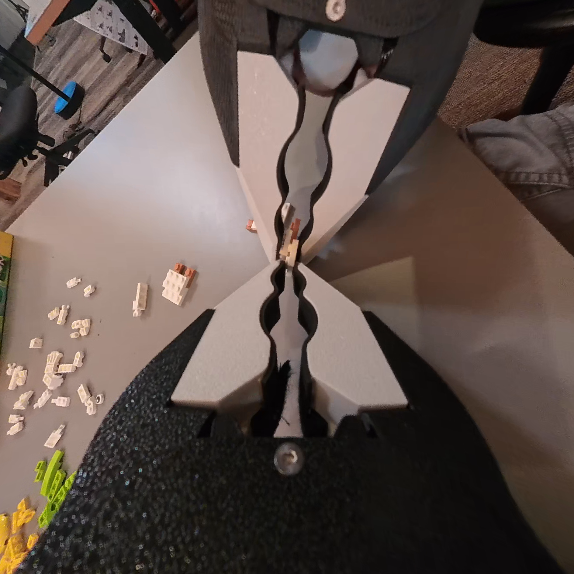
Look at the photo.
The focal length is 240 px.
### Is it more than 200 mm from the camera to pixel column 221, row 32?
no

### Pixel column 147, row 20 to pixel column 460, row 346, how far? Tell me briefly.
approx 1671 mm

### Determine the distance from pixel column 41, row 360 to pixel column 558, row 252. Tell me briefly.
roughly 450 mm

### Guess how far pixel column 41, row 360 is from the lens. Tell me briefly.
282 mm.

### For this image, determine the depth of pixel column 558, row 252. Tell me briefly.
Close to 110 mm.

### Of the two, pixel column 335, row 369 and pixel column 460, row 346, which one is farther back? Answer in a sentence.
Pixel column 460, row 346 sits farther back.

### Estimate, in the real 3D scene, the distance from pixel column 221, row 32 to pixel column 300, row 427. Tell me briefly.
Around 182 mm.

